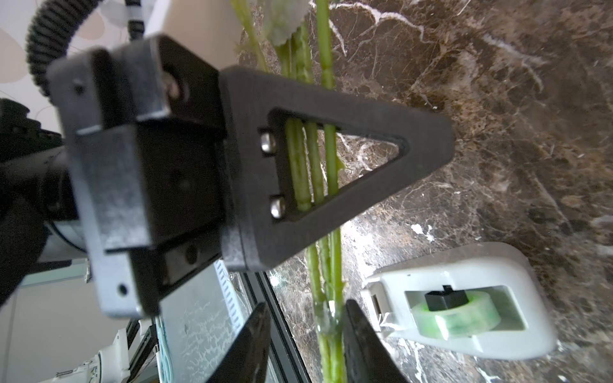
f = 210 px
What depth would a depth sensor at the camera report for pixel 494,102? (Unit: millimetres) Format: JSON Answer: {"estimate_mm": 169}
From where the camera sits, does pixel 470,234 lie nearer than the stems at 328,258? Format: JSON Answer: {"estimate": false}
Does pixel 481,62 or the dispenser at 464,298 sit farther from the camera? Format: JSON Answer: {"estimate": "pixel 481,62"}
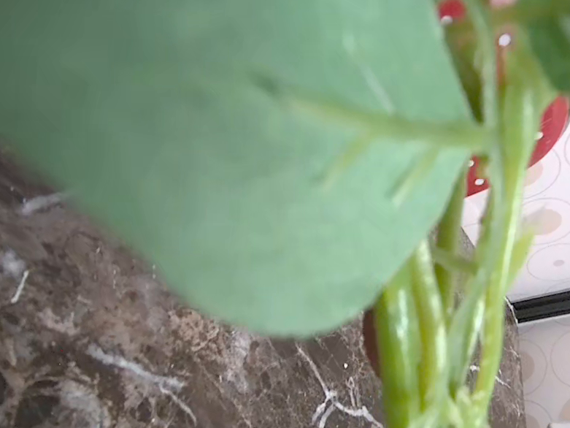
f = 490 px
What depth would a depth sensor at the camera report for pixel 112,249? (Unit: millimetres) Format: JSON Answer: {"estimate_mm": 243}
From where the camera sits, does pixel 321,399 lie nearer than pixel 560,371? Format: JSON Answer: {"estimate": true}
